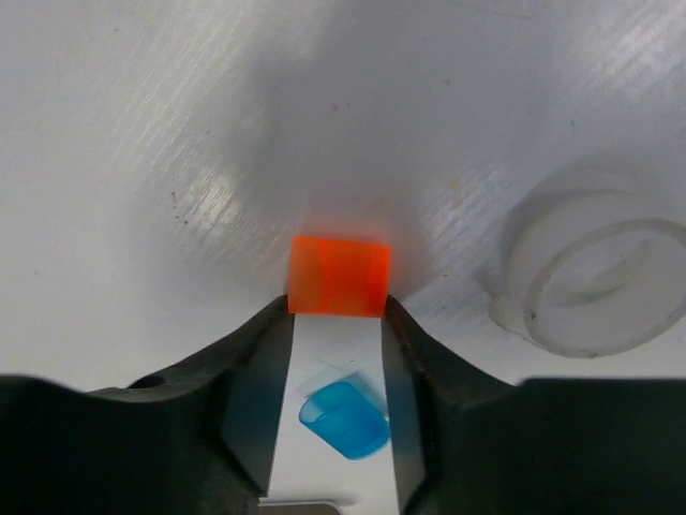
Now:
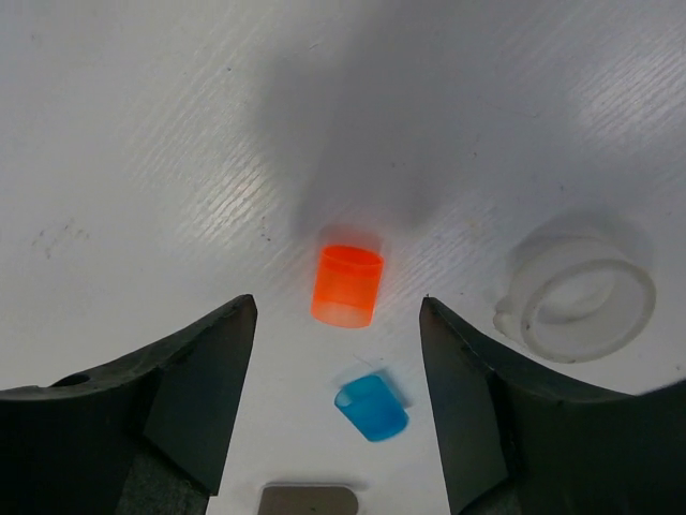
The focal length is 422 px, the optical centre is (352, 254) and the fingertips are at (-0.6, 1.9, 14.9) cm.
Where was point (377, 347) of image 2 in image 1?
[346, 347]
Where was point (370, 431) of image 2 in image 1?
[347, 448]
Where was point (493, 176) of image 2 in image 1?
[476, 114]
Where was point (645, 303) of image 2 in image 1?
out of view
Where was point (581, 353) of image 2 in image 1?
[606, 343]
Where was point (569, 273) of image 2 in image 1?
[586, 241]
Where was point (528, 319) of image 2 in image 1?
[533, 305]
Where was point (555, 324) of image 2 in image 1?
[571, 306]
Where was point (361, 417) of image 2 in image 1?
[334, 433]
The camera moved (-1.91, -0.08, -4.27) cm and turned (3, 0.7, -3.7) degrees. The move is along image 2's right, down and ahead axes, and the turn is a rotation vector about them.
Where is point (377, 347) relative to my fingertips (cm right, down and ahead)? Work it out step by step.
In image 1: (346, 347)
Lens distortion: small
Corrected for the turn = (346, 347) rotated by (-3, -0.7, 3.7) degrees = (334, 370)
Shift in x = 334 - 377 = -43 px
Pixels from centre = 334 - 352 = -18 px
Depth = (focal length * move right - pixels from centre * move ahead) / shift = (422 * (-1.91) - (-18) * (-4.27)) / (-43) = (-806.02 - 76.86) / (-43) = -882.88 / (-43) = 20.5 cm
Right of the camera = (x - centre x) * depth / focal length = (377 - 352) * 20.5 / 422 = 1.2 cm
Down from the camera = (y - centre y) * depth / focal length = (347 - 254) * 20.5 / 422 = 4.5 cm
Offset = (right, down, depth) - fingertips = (1.2, 4.5, 20.5) - (-0.6, 1.9, 14.9) = (1.8, 2.6, 5.6) cm
Between the fingers? no
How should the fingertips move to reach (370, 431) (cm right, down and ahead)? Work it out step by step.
In image 1: (347, 448)
Lens distortion: small
Corrected for the turn = (347, 448) rotated by (-3, -0.7, 3.7) degrees = (328, 475)
Shift in y = 475 - 431 = 44 px
Pixels from centre = 475 - 254 = 221 px
Depth = (focal length * move down - pixels from centre * move ahead) / shift = (422 * (-0.08) - 221 * (-4.27)) / 44 = (-33.76 - (-943.67)) / 44 = 909.91 / 44 = 20.7 cm
Right of the camera = (x - centre x) * depth / focal length = (370 - 352) * 20.7 / 422 = 0.9 cm
Down from the camera = (y - centre y) * depth / focal length = (431 - 254) * 20.7 / 422 = 8.7 cm
Offset = (right, down, depth) - fingertips = (0.9, 8.7, 20.7) - (-0.6, 1.9, 14.9) = (1.5, 6.8, 5.8) cm
Between the fingers? no
